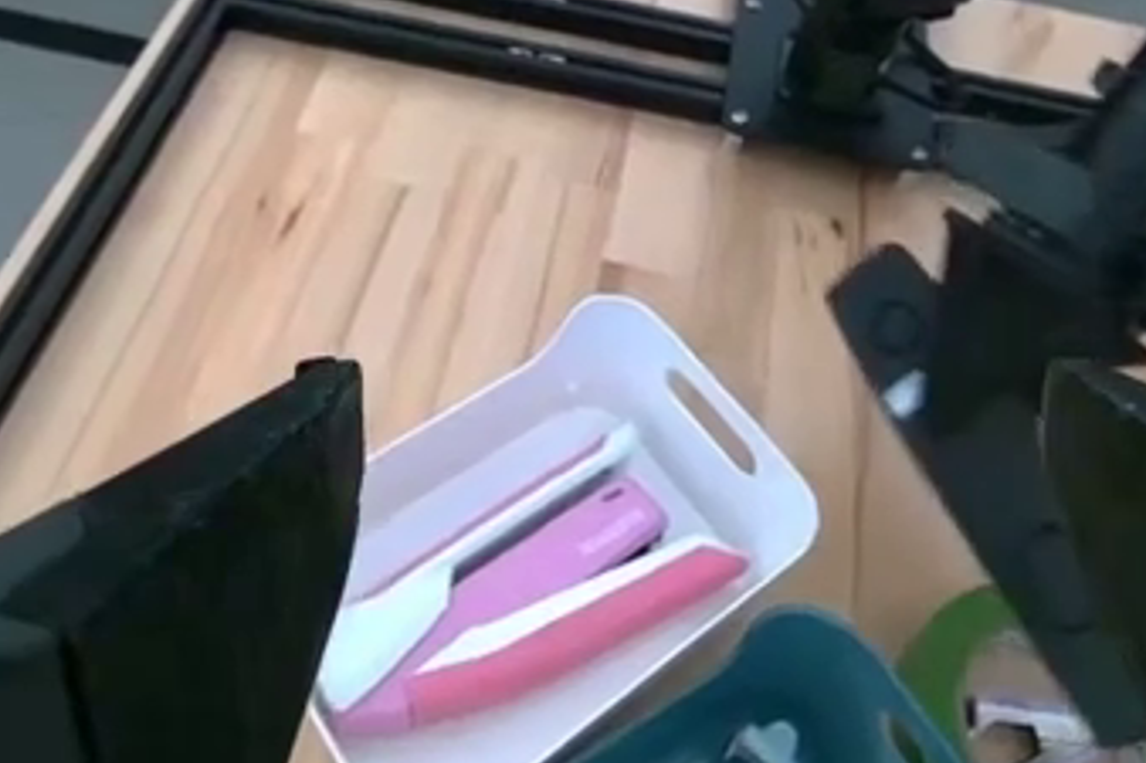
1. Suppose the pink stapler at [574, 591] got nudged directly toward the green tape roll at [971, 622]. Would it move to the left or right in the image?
right
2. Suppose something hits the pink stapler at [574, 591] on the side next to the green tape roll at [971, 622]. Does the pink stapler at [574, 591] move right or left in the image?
left
